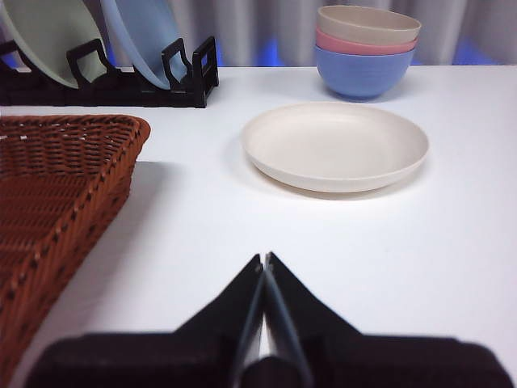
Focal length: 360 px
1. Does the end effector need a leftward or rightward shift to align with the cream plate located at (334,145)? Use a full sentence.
In the photo, the cream plate located at (334,145) is found to the right of the gripper.
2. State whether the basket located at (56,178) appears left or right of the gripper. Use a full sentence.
The side of the gripper that the basket located at (56,178) is on is the left.
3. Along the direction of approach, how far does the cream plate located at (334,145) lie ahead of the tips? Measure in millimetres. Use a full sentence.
Along the tool axis, the cream plate located at (334,145) sits beyond the tool tip by 301 millimetres.
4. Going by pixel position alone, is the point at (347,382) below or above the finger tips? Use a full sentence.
The point at (347,382) appears below the finger tips in the camera image.
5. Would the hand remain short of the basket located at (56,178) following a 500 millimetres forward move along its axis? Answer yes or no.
No
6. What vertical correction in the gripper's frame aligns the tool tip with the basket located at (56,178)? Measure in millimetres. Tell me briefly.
Move 47 millimetres down.
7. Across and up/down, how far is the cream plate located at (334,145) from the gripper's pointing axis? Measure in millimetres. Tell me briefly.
Go 82 millimetres right and 30 millimetres down.
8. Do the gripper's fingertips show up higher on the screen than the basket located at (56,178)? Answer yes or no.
No.
